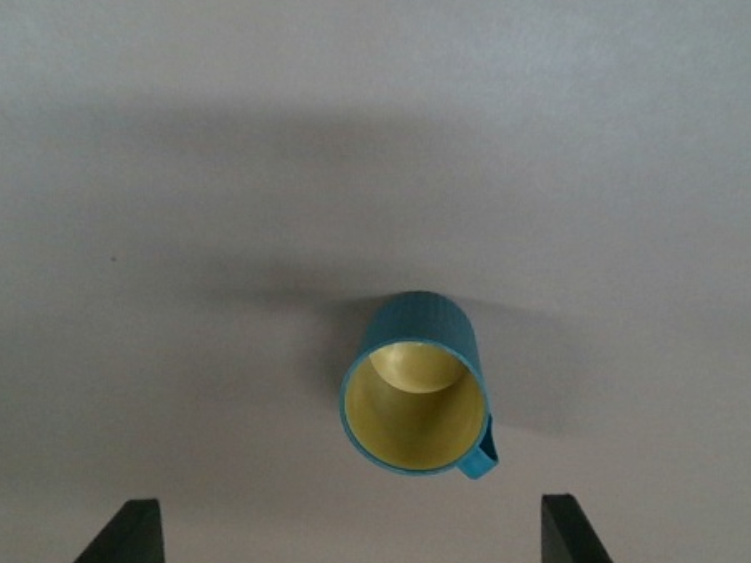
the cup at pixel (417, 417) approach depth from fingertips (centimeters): 25.2
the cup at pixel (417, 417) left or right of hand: right
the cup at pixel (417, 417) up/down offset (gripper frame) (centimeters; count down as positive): 6.6
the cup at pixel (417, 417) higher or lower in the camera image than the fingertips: higher
